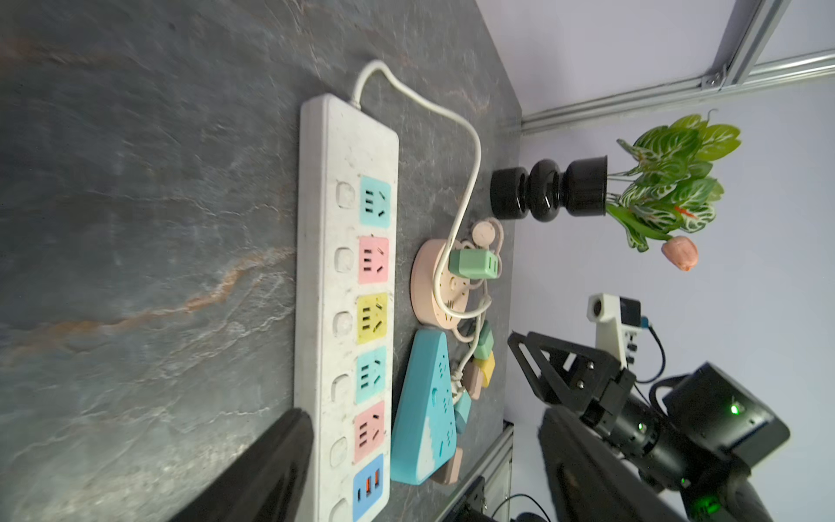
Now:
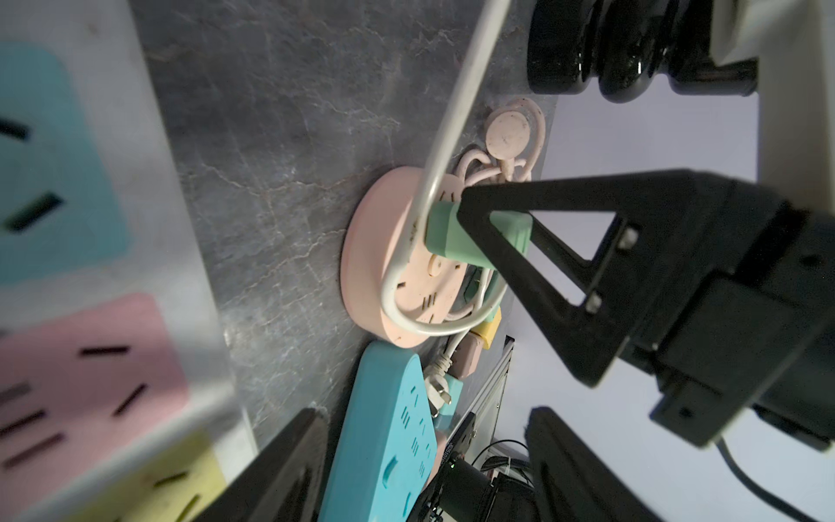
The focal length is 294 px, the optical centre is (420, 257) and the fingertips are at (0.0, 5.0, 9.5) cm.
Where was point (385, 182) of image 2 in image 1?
[429, 243]
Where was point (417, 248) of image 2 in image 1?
[445, 269]
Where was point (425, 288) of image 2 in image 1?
[449, 295]
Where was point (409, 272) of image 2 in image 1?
[442, 279]
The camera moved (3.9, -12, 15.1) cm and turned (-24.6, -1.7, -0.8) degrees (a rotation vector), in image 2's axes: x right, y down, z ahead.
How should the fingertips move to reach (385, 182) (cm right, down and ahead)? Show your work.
Same point in image 1: (429, 243)
Lens distortion: small
Corrected for the turn = (429, 243) rotated by (24.6, 1.7, 0.8) degrees = (441, 105)
Disparity in y = 105 - 182 = -77 px
Pixels from centre = 105 - 257 = -152 px
Depth = (focal length * move down - pixels from centre * move ahead) / disparity = (294 * (-12) - (-152) * 15.1) / (-77) = (-3528 - (-2295.2)) / (-77) = -1232.8 / (-77) = 16.0 cm
Right of the camera ≈ -1.9 cm
Down from the camera ≈ -3.8 cm
From the fingertips = (right, down, depth) - fingertips = (-1.9, -3.8, 16.0) - (0.0, 5.0, 9.5) = (-1.9, -8.8, 6.5) cm
Between the fingers? no
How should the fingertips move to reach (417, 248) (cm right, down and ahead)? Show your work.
Same point in image 1: (445, 269)
Lens distortion: small
Corrected for the turn = (445, 269) rotated by (24.6, 1.7, 0.8) degrees = (457, 137)
Disparity in y = 137 - 248 = -111 px
Pixels from centre = 137 - 257 = -120 px
Depth = (focal length * move down - pixels from centre * move ahead) / disparity = (294 * (-12) - (-120) * 15.1) / (-111) = (-3528 - (-1812)) / (-111) = -1716 / (-111) = 15.5 cm
Right of the camera = (x - centre x) * depth / focal length = (417 - 420) * 15.5 / 294 = -0.2 cm
Down from the camera = (y - centre y) * depth / focal length = (248 - 257) * 15.5 / 294 = -0.5 cm
From the fingertips = (right, down, depth) - fingertips = (-0.2, -0.5, 15.5) - (0.0, 5.0, 9.5) = (-0.2, -5.5, 6.0) cm
Between the fingers? no
